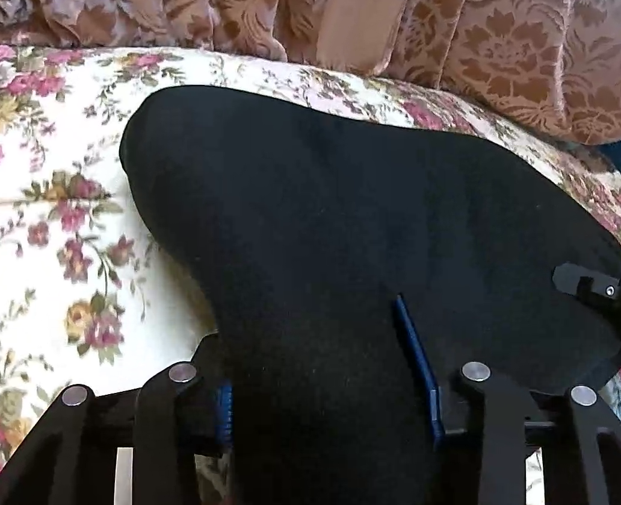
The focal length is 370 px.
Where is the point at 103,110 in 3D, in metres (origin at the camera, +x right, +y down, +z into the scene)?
(-0.187, -0.120, 0.276)

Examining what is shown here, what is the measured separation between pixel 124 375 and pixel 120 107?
241 millimetres

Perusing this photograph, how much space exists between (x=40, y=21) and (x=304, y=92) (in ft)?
1.19

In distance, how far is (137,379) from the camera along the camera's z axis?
6.17 inches

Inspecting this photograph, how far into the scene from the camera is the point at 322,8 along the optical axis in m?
0.44

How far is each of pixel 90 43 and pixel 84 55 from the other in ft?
0.15

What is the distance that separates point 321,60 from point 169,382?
1.719 ft

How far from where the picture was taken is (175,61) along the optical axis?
1.214 feet

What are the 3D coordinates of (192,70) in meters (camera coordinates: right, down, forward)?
(-0.137, -0.202, 0.369)

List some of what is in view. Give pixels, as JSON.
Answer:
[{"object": "black pants", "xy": [342, 230]}]

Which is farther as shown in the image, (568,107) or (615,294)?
(568,107)

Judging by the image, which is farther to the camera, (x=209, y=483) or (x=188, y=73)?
(x=188, y=73)

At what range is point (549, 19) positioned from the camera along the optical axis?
424 millimetres

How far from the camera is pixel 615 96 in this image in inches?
18.65

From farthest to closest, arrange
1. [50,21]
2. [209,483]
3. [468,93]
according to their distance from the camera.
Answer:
[468,93], [50,21], [209,483]

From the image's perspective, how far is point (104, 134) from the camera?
257 millimetres

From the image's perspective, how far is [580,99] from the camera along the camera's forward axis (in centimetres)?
53.3

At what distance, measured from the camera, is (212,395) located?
0.08 meters
